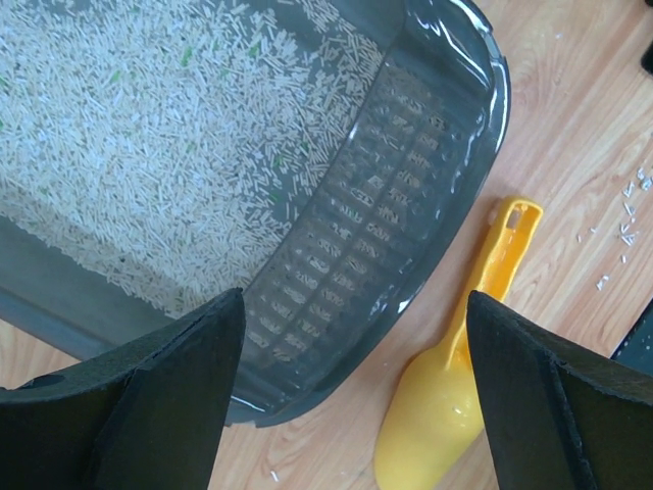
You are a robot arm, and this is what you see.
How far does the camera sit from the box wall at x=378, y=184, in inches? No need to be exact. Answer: 9 inches
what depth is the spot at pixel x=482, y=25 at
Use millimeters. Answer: 203 millimeters
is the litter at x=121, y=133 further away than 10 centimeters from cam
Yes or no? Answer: Yes
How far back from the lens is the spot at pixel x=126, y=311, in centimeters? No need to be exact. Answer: 28 centimeters
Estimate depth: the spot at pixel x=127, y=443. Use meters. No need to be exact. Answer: 0.08 meters
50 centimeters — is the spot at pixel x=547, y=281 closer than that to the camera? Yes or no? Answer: Yes
